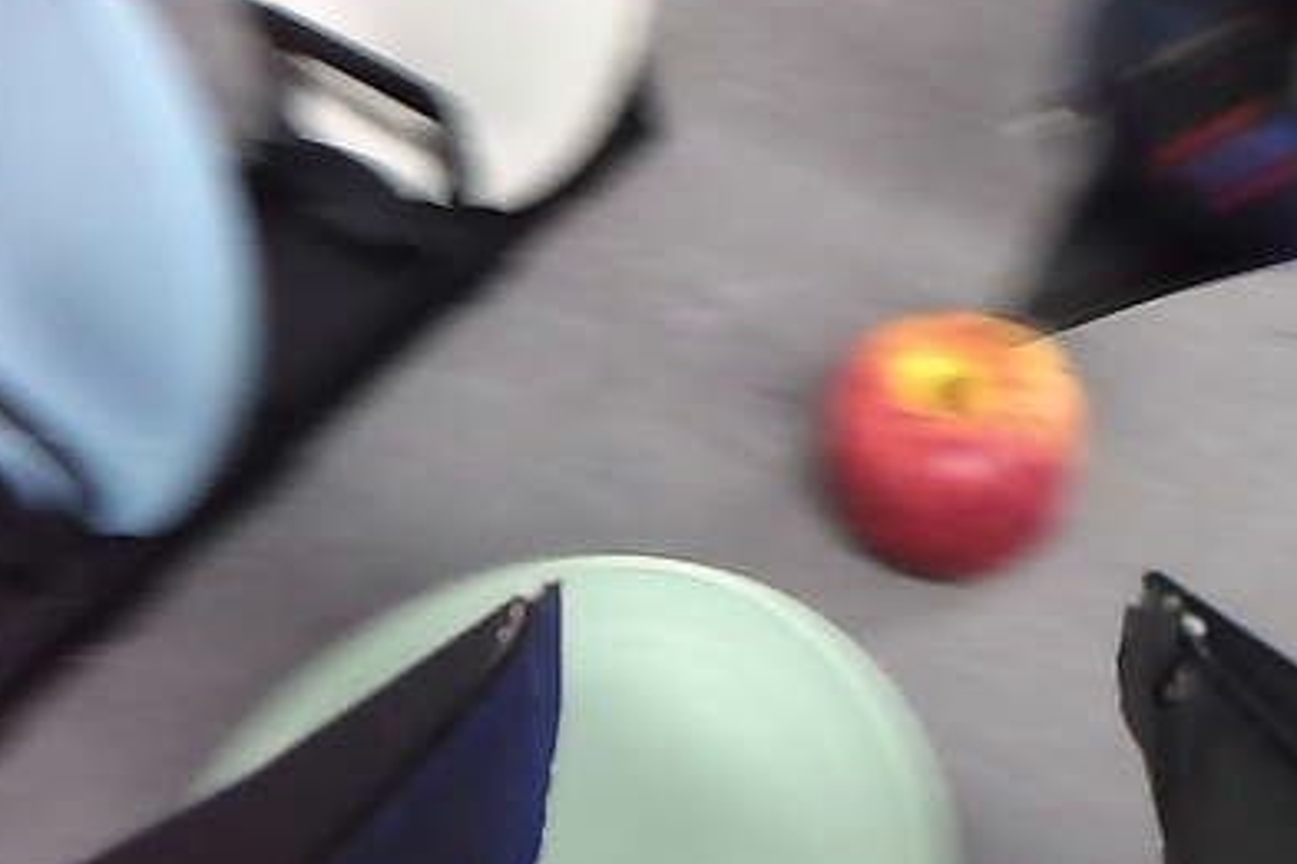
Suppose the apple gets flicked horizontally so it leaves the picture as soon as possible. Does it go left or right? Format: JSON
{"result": "right"}
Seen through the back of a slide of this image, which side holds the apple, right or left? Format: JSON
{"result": "left"}
